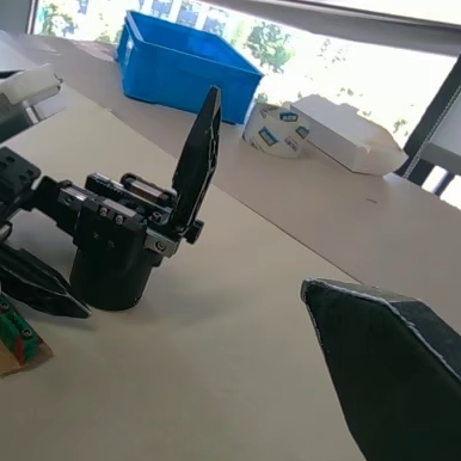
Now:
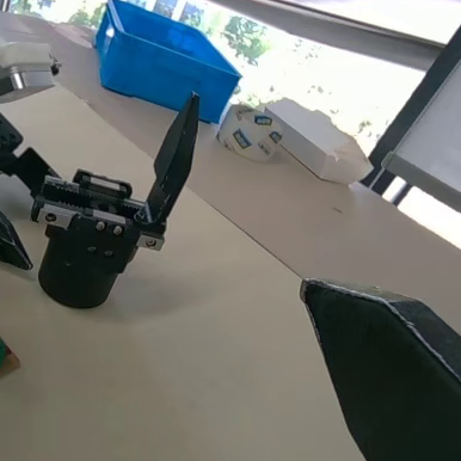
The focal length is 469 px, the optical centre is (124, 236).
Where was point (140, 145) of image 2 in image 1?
[164, 147]
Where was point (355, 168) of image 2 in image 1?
[388, 159]
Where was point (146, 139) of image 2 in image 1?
[170, 141]
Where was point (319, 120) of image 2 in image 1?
[346, 112]
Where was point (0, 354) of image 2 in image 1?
[32, 342]
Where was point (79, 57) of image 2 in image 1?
[101, 71]
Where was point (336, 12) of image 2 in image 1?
[357, 6]
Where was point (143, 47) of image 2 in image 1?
[163, 54]
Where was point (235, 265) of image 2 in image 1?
[267, 256]
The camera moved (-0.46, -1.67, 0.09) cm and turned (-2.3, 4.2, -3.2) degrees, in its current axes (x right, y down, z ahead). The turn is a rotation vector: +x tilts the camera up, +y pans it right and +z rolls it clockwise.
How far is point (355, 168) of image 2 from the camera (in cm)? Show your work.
Same point in image 1: (388, 159)
Lens distortion: small
Corrected for the turn = (388, 159) rotated by (2.3, -4.2, 3.2) degrees = (350, 156)
Shift in y = 156 − 168 = -12 px
Pixels from centre = 156 − 236 = -80 px
Depth = (focal length × move down − pixels from centre × move ahead) ÷ shift = (469 × (-1.67) − (-80) × 0.09) ÷ (-12) = (-783.23 − (-7.2)) ÷ (-12) = -776.03 ÷ (-12) = 64.7 cm
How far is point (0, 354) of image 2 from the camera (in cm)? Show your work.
Same point in image 1: (32, 342)
Lens distortion: small
Corrected for the turn = (32, 342) rotated by (2.3, -4.2, 3.2) degrees = (-9, 318)
Shift in y = 318 − 354 = -36 px
Pixels from centre = 318 − 236 = 82 px
Depth = (focal length × move down − pixels from centre × move ahead) ÷ shift = (469 × (-1.67) − 82 × 0.09) ÷ (-36) = (-783.23 − 7.38) ÷ (-36) = -790.61 ÷ (-36) = 22.0 cm
